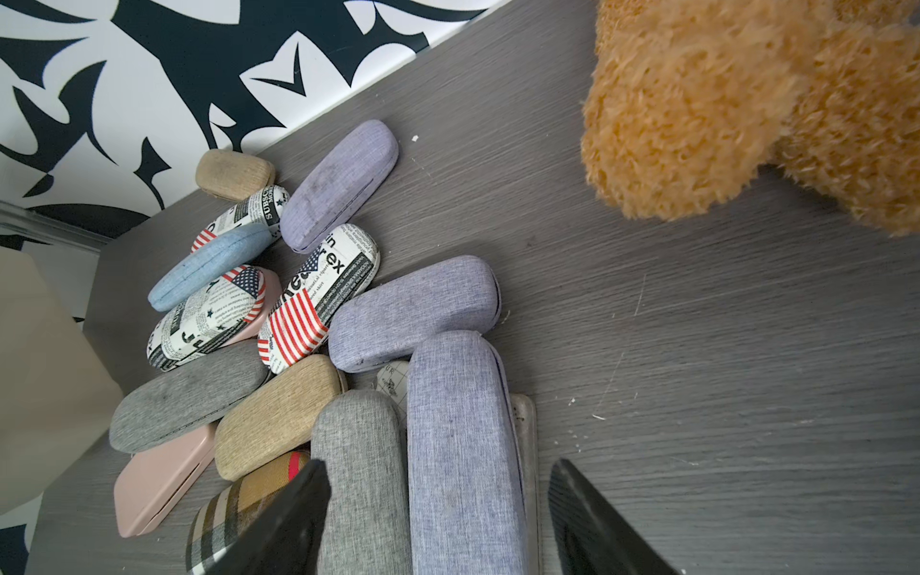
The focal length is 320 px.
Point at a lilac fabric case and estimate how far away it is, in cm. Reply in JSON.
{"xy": [340, 184], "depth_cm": 32.3}
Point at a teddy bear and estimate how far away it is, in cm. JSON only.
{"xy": [730, 86], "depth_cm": 9.1}
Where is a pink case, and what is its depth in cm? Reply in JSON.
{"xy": [161, 472], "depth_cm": 34.2}
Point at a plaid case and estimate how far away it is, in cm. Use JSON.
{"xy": [231, 511], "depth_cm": 27.9}
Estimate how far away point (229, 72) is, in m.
0.410
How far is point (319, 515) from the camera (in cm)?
8.7
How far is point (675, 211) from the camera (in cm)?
12.0
